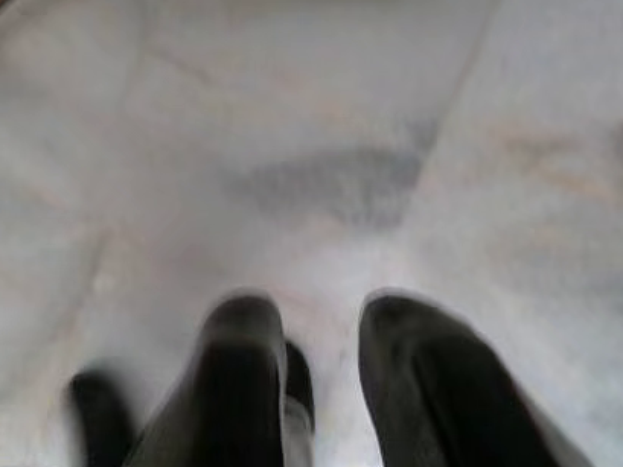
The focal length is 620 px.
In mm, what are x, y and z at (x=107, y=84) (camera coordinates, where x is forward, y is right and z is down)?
(673, -229, -167)

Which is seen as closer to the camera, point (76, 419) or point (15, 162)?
point (76, 419)

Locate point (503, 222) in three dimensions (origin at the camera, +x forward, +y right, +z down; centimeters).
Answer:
(64.9, 19.3, -0.9)

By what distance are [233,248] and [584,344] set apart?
1.205 ft

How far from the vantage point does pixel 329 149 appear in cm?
66.0

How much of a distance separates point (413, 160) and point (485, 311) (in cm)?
17.1

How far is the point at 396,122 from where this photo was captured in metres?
0.662

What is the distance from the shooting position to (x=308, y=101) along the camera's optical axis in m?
0.667

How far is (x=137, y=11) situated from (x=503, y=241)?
1.537 feet

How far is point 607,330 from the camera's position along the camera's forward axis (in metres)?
0.637

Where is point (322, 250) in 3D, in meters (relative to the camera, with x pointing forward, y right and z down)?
(0.647, 0.009, 0.019)

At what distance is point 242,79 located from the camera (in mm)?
671

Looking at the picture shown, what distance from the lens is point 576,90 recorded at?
66.6 centimetres

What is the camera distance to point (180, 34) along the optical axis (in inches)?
26.76

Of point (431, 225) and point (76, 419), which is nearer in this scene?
point (76, 419)

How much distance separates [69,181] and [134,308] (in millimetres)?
160

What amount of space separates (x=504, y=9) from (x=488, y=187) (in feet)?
0.617

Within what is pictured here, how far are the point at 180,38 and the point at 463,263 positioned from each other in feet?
1.282

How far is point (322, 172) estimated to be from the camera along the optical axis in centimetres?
65.7

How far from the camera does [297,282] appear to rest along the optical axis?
2.110ft
